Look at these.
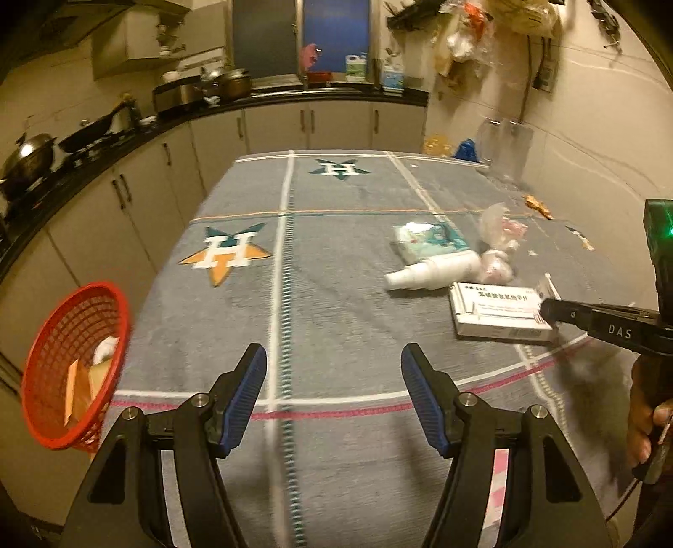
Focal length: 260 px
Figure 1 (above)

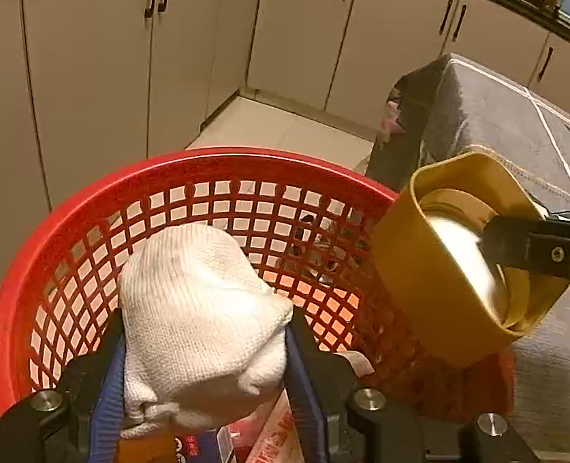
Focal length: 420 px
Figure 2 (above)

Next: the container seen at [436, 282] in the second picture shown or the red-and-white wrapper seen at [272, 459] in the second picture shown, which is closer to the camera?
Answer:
the container
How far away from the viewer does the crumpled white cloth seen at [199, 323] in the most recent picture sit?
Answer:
approximately 93 mm
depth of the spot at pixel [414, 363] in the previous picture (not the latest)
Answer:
approximately 98 mm
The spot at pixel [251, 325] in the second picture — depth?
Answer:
approximately 97 mm
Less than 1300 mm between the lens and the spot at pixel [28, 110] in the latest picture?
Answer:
yes
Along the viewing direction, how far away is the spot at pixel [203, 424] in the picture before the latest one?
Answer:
approximately 63 mm
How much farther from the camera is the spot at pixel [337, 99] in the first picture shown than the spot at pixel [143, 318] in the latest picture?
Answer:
1106 mm
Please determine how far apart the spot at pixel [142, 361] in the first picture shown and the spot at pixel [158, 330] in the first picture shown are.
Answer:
approximately 33 mm
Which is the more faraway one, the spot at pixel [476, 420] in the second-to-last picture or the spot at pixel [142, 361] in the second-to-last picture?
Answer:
the spot at pixel [142, 361] in the second-to-last picture
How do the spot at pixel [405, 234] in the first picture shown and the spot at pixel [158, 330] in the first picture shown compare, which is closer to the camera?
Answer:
the spot at pixel [158, 330] in the first picture shown
